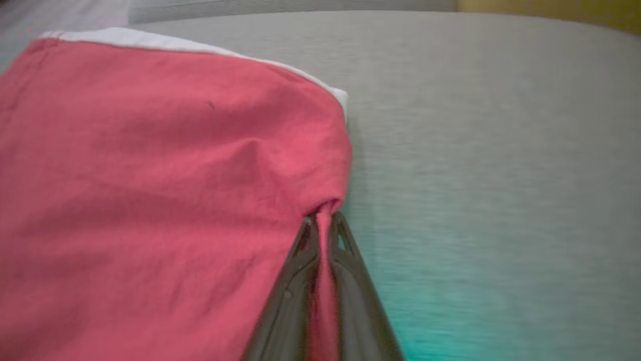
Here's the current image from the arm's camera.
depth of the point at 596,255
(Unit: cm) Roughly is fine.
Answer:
9 centimetres
